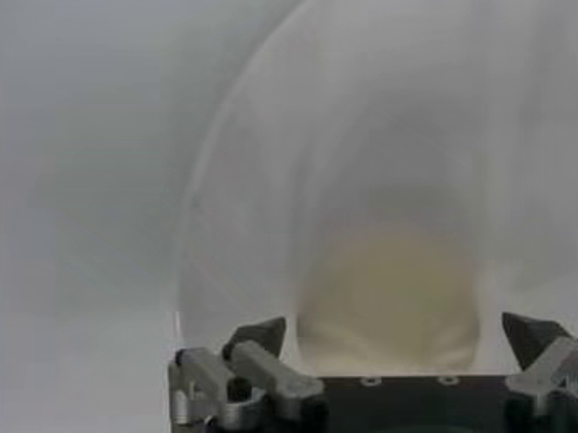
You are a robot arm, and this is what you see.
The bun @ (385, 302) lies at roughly 253 mm from the camera.
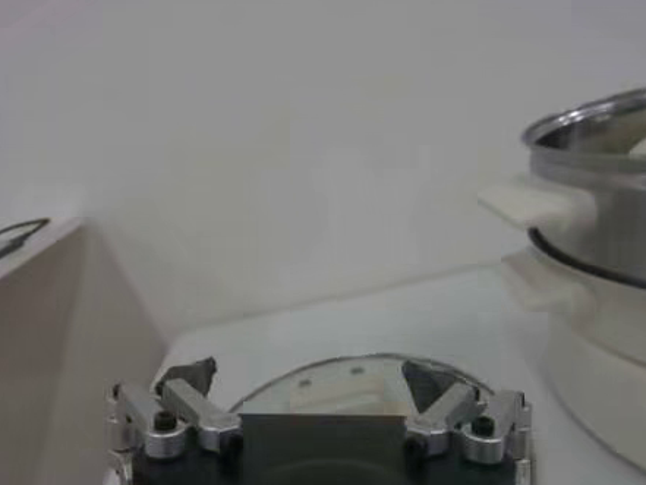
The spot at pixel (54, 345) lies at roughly 699 mm from the camera.
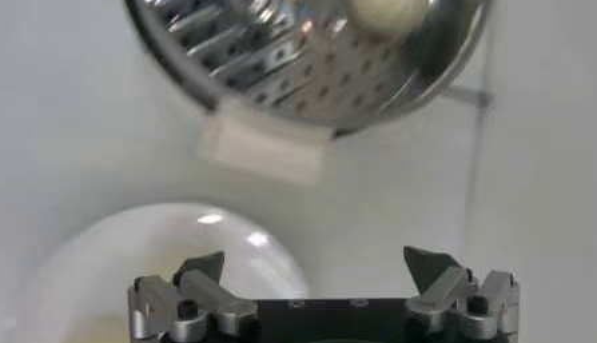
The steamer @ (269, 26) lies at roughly 364 mm from the camera.
